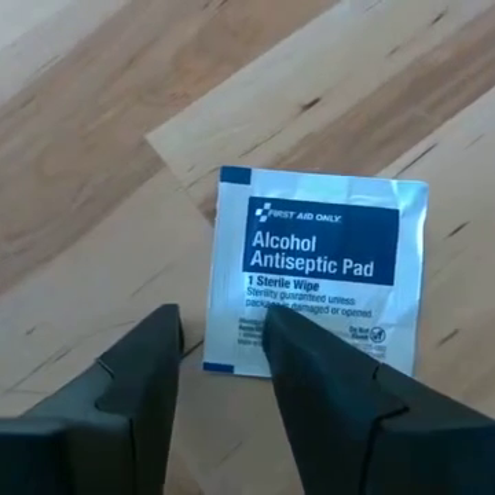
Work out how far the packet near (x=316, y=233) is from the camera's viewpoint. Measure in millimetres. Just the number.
105

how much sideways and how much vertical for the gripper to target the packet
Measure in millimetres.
20 right; 24 up

